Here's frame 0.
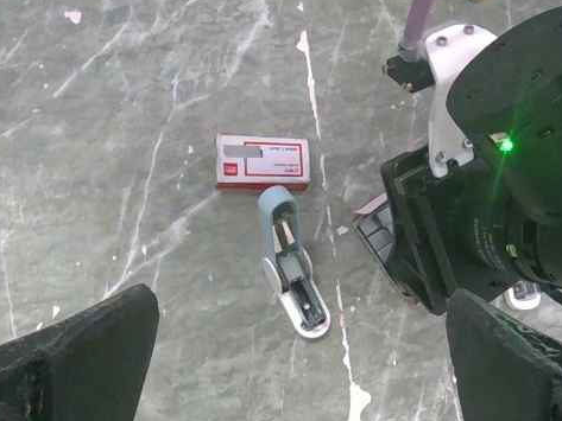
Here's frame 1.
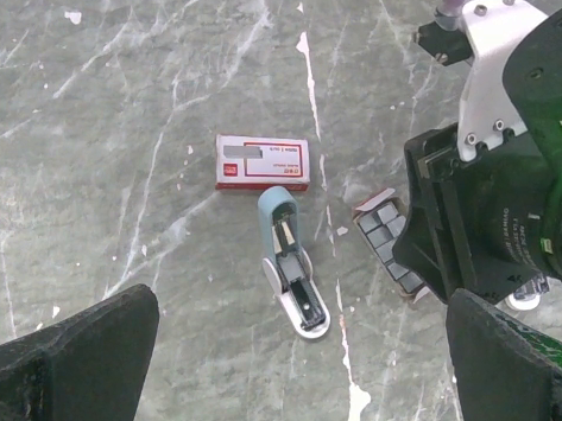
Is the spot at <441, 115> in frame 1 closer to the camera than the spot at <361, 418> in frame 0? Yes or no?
No
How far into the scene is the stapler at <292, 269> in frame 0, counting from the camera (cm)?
Approx. 35.7cm
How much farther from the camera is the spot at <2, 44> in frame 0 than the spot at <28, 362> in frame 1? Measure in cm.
29.9cm
